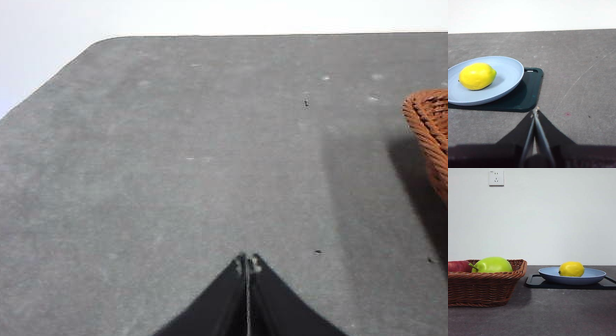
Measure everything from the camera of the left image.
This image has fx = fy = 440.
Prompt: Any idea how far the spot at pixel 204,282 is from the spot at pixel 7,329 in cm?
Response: The estimated distance from the spot at pixel 7,329 to the spot at pixel 204,282 is 11.4 cm.

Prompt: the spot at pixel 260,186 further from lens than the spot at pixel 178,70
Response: No.

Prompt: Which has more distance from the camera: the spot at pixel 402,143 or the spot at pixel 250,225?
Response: Between the spot at pixel 250,225 and the spot at pixel 402,143, the greater distance from the camera belongs to the spot at pixel 402,143.

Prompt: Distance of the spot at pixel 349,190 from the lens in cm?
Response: The spot at pixel 349,190 is at a depth of 34.8 cm.

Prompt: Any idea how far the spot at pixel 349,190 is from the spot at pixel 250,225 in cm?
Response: The spot at pixel 349,190 and the spot at pixel 250,225 are 9.0 cm apart.

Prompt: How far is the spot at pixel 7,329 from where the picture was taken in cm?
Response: The spot at pixel 7,329 sits 25.6 cm from the camera.

